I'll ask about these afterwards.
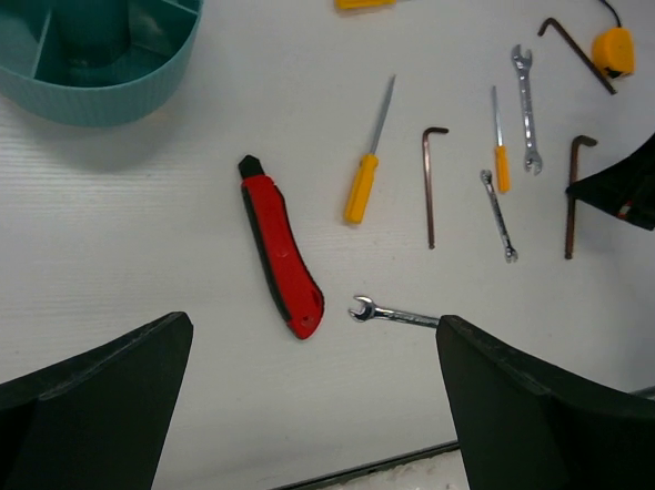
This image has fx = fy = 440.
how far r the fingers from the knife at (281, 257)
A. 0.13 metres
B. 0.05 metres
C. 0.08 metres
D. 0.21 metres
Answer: D
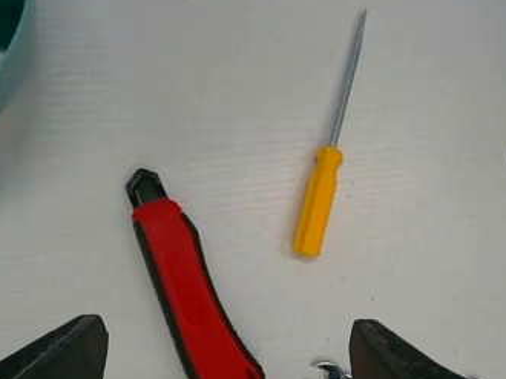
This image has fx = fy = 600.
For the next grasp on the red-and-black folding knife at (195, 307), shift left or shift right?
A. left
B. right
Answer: A
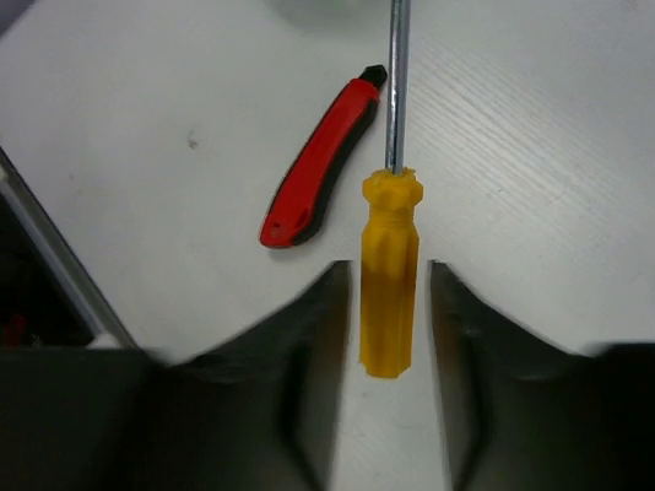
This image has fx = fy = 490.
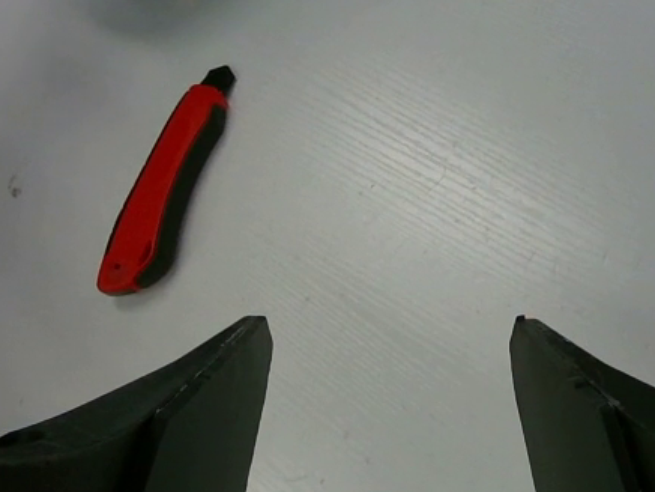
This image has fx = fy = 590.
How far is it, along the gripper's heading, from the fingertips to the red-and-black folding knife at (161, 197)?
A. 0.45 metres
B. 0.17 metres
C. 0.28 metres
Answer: B
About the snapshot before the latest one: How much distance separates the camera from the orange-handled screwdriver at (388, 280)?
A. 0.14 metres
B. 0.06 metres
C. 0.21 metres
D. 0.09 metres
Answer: A
